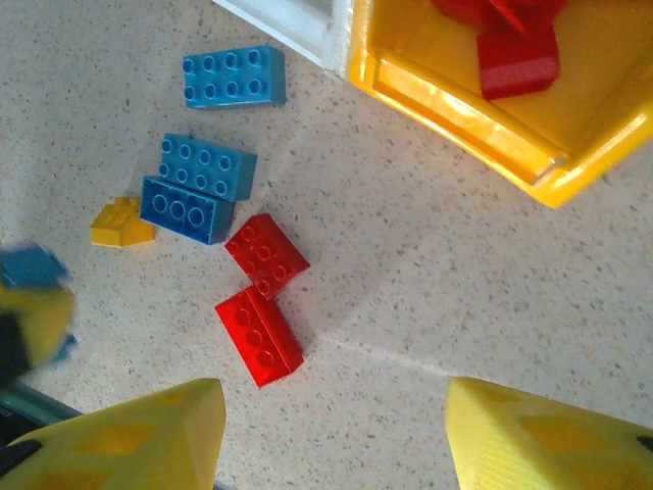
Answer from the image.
[request] Which way, leftward or rightward in the camera's view, must the large blue lego at pixel (241, 77) be slid to knock into the yellow lego at pixel (118, 227)?
[reply] leftward
[request] Two claims: the red lego at pixel (259, 247) is to the left of the yellow lego at pixel (118, 227), or the red lego at pixel (259, 247) is to the right of the yellow lego at pixel (118, 227), from the camera's view. Which direction appears in the false claim: left or right?
[reply] left
